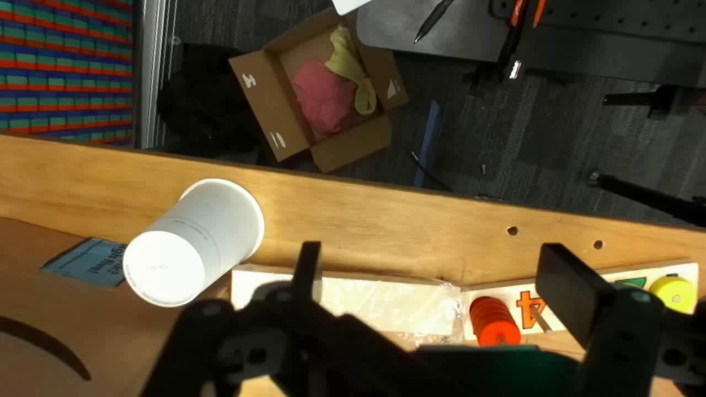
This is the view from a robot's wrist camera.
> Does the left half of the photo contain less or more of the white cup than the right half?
more
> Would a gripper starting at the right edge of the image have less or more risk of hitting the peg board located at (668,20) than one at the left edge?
more
